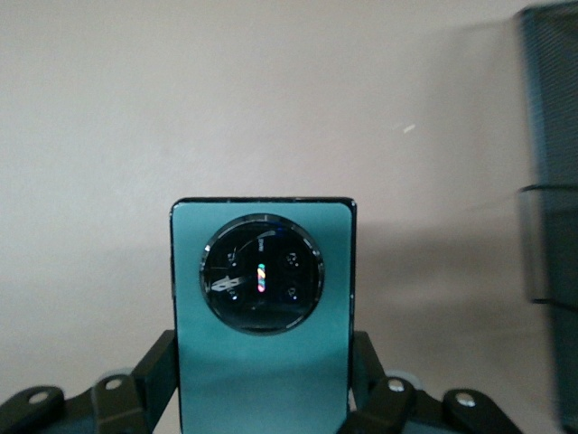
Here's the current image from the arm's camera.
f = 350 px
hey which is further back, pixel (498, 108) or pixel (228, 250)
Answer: pixel (498, 108)
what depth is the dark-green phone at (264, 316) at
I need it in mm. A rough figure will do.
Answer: 133 millimetres
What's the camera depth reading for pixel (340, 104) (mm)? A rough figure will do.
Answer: 268 millimetres
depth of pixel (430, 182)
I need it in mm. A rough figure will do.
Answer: 269 millimetres
